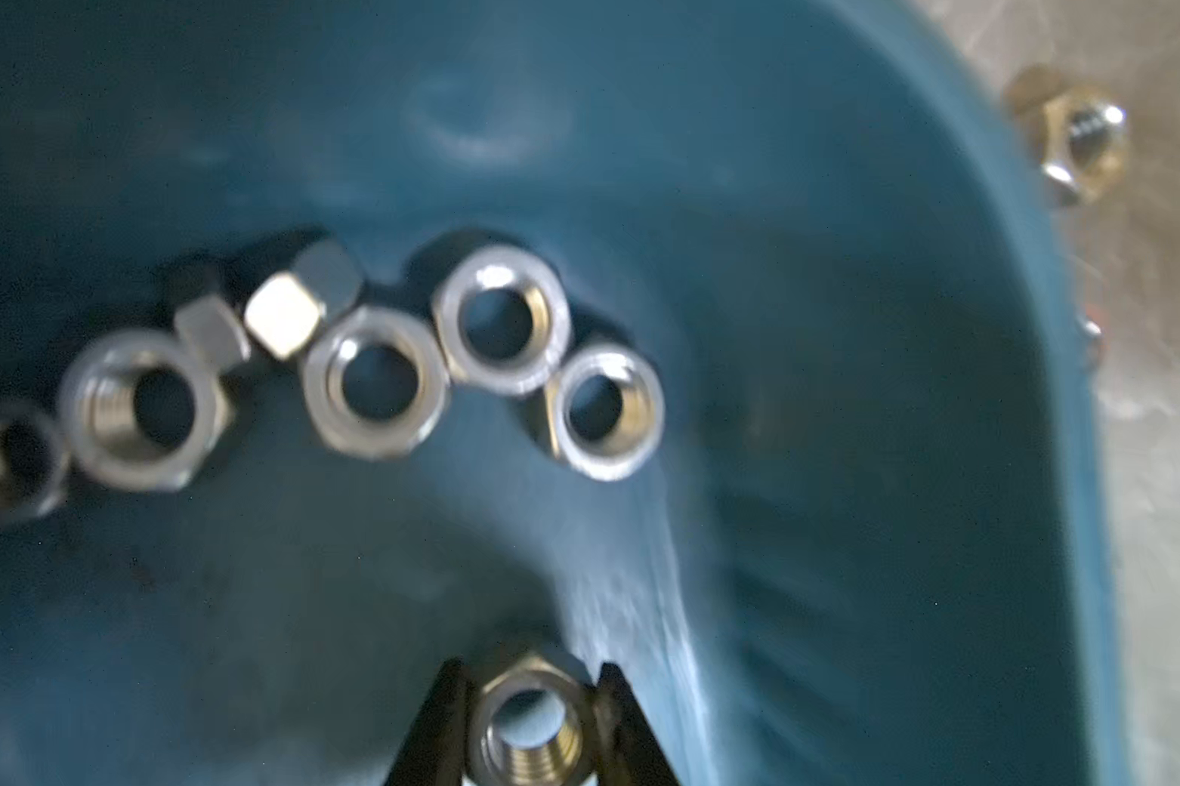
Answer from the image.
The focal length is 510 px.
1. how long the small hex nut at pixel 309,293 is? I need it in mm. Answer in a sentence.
The actual length of the small hex nut at pixel 309,293 is close to 20 mm.
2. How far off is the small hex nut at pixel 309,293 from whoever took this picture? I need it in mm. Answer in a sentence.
The small hex nut at pixel 309,293 has a depth from the camera of 81 mm.
